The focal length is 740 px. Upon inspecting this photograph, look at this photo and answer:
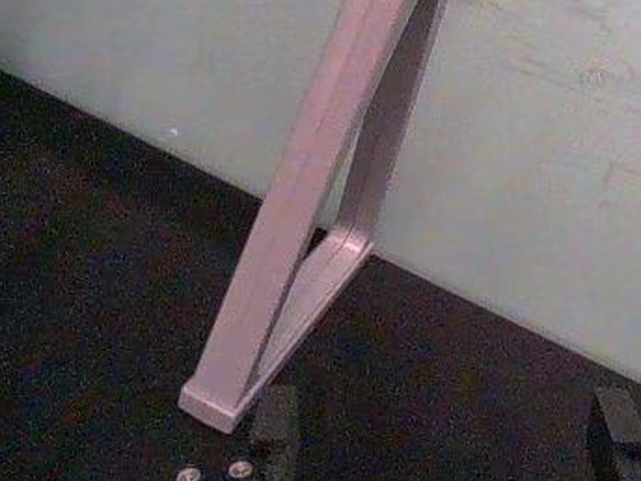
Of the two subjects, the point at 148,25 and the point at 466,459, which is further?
the point at 148,25

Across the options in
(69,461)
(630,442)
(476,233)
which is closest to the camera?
(630,442)

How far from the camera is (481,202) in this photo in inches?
16.43

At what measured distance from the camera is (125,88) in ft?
1.575

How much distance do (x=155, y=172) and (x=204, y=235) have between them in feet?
0.209

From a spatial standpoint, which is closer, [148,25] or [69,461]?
[69,461]

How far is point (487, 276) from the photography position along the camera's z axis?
43.5 centimetres

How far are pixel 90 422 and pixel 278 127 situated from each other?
21.5cm

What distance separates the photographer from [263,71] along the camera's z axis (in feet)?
1.445

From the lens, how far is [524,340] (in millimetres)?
419

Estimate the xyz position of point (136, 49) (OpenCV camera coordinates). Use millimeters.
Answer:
(-114, -120, 466)

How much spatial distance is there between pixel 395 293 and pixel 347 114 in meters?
0.177

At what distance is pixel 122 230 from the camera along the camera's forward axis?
401 millimetres

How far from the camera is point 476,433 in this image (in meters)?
0.350

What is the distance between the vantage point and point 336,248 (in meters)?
0.416

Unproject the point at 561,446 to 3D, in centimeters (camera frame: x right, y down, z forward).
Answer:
(11.9, 10.1, 35.7)

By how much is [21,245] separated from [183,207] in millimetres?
92

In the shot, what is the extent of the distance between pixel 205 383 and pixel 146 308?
0.063 m

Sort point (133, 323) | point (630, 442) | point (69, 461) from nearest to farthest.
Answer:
point (630, 442) → point (69, 461) → point (133, 323)

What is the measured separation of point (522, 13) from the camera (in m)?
0.367

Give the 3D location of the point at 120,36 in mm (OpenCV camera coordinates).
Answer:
(-124, -128, 467)

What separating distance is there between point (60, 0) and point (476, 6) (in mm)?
266

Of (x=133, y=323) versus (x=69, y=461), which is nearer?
(x=69, y=461)
